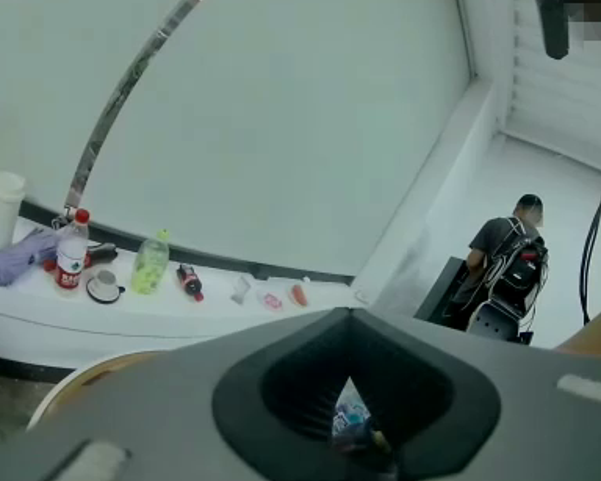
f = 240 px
Q1. Judging by depth only, is the point at [432, 166] nearer to the viewer than the point at [248, 224]?
A1. No

Q2. What's the distance to the point at [312, 206] from the camera position?
A2. The z-distance from the camera to the point at [312, 206] is 1.14 meters.

Q3. is the camera less than 0.54 meters away from the point at [310, 307]
A3. No

Q4. So how far away from us is the point at [479, 146] in this picture?
A4. The point at [479, 146] sits 1.77 meters from the camera.

